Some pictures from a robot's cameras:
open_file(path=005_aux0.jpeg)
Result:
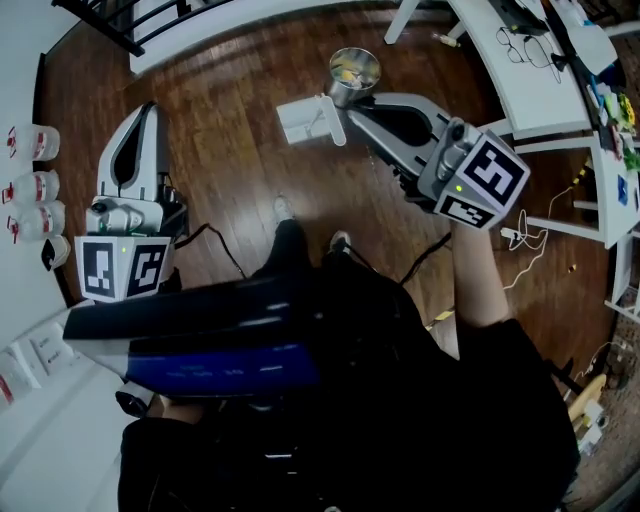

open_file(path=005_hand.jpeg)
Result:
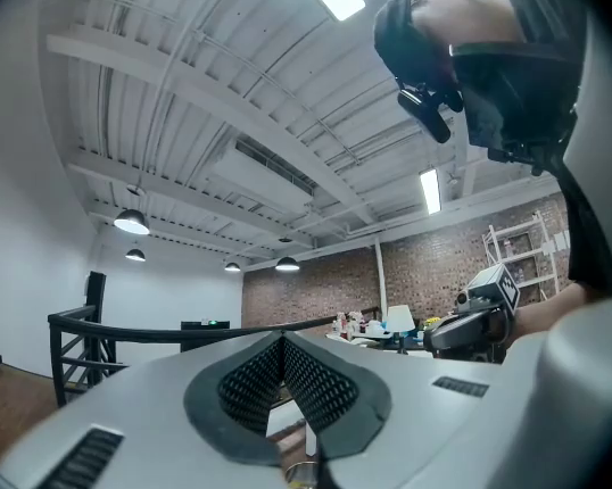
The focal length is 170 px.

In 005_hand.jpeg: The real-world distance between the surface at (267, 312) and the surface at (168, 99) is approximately 6.07 m.
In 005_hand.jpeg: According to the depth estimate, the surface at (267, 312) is 5.73 m from the camera.
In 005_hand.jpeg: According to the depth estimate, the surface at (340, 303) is 4.30 m from the camera.
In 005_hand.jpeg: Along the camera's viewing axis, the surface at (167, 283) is 4.35 m out.
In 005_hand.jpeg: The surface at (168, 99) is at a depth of 1.08 m.
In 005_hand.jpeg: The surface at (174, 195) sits 2.26 m from the camera.
